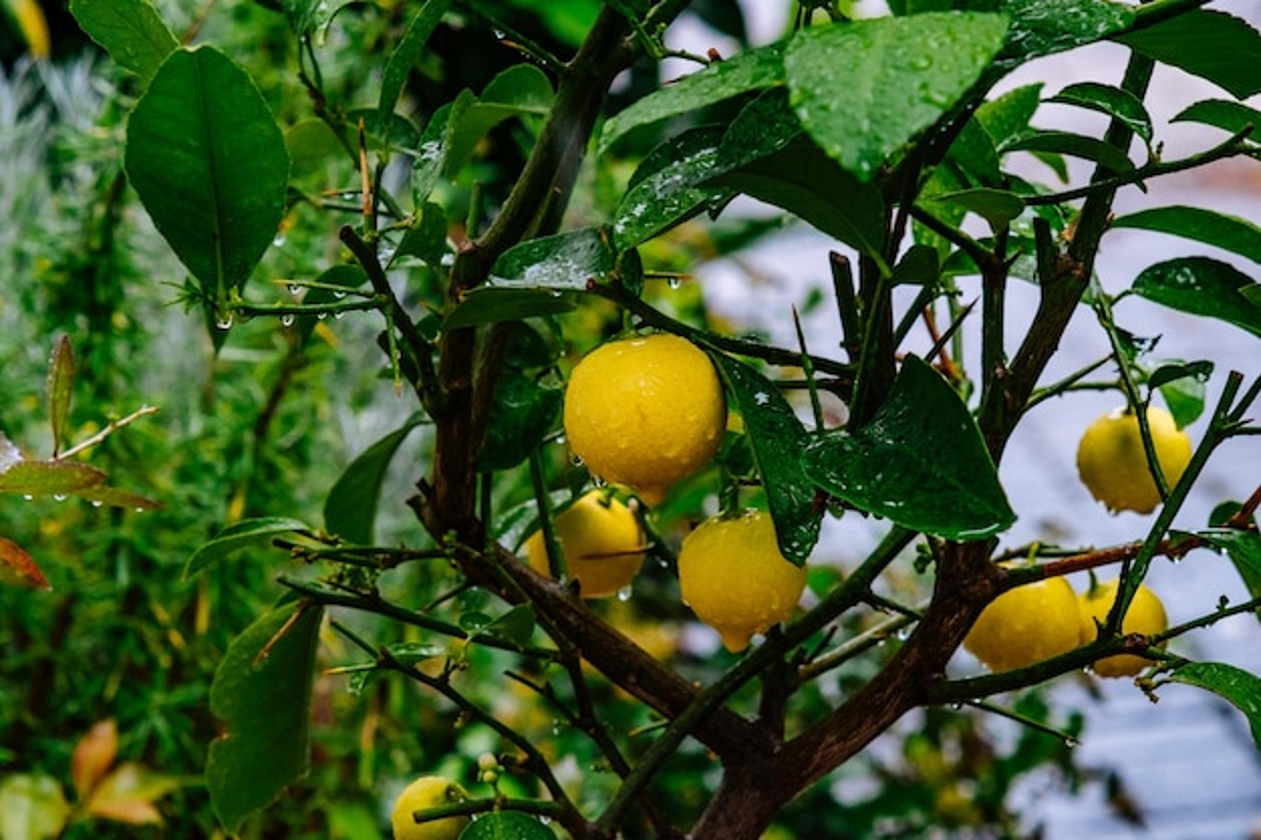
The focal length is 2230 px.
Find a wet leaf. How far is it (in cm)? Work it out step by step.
Location: (208, 170)
Edges: (190, 51), (220, 341)
Apparent span = sqrt((220 - 190)^2 + (341 - 51)^2) = 292 px
True span: about 10.8 cm
Distance = focal length * true span / apparent span = 2230 * 10.8 / 292 = 82.5 cm
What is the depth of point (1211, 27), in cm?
78.7
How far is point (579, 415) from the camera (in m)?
0.829
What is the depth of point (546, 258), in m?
0.802
